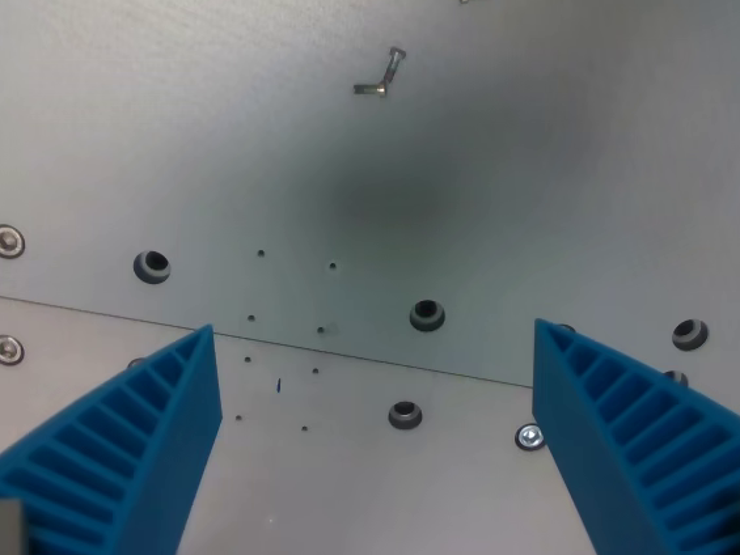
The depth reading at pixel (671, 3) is 34.4 cm.
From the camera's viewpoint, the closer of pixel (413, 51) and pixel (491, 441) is pixel (413, 51).
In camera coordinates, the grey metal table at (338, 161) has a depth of 37.0 cm.
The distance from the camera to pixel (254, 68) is 35.4 cm.
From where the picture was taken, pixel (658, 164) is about 37.1 cm away.
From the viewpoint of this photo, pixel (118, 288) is 39.5 cm away.
